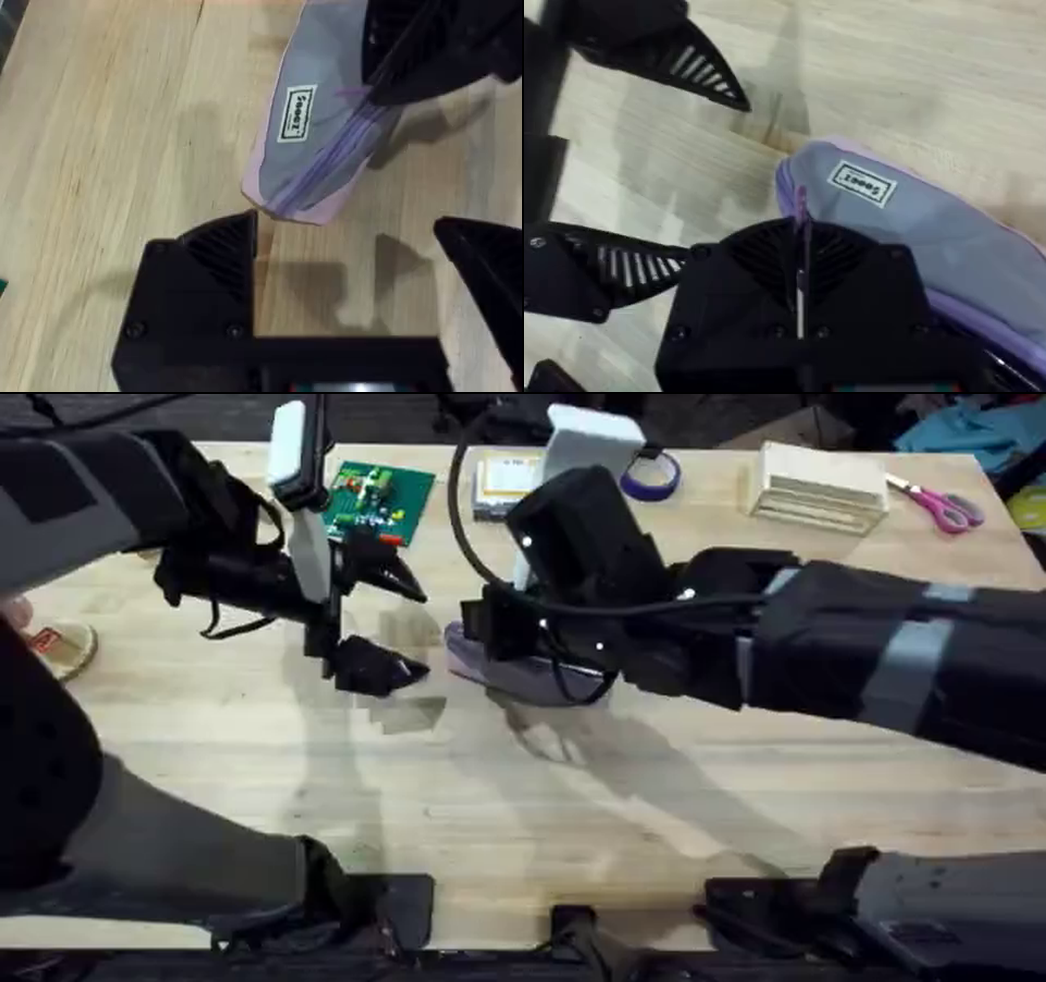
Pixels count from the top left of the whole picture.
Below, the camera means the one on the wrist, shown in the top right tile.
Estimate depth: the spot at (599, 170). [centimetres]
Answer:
41.8 cm
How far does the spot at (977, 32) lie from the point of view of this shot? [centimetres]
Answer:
27.4 cm
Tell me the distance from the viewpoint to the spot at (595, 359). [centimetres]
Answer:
39.8 cm
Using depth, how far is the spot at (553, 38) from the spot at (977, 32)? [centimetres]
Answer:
26.1 cm
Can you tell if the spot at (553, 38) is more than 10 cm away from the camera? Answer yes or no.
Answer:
Yes
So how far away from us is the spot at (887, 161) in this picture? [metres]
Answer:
0.293 m
